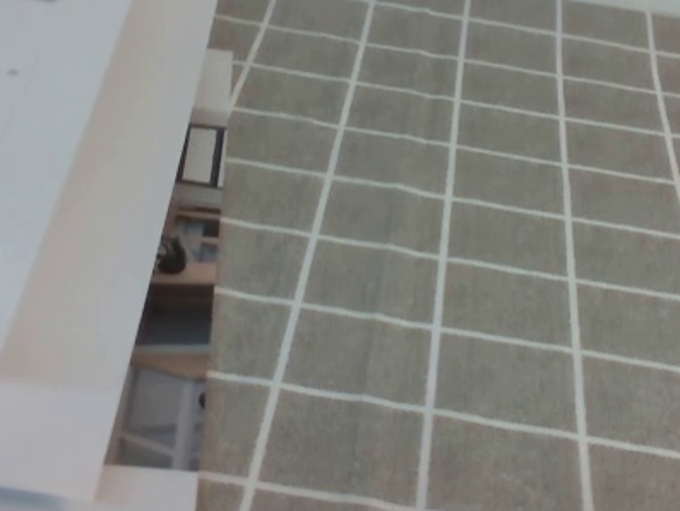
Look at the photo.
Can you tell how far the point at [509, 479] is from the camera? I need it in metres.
0.304 m
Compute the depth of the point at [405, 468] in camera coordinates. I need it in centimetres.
30.2 cm
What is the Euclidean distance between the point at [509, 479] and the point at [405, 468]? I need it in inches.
1.2 in
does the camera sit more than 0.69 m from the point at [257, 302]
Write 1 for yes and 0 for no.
0
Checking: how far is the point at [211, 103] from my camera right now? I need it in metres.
0.435 m
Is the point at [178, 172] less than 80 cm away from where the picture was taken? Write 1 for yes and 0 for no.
1
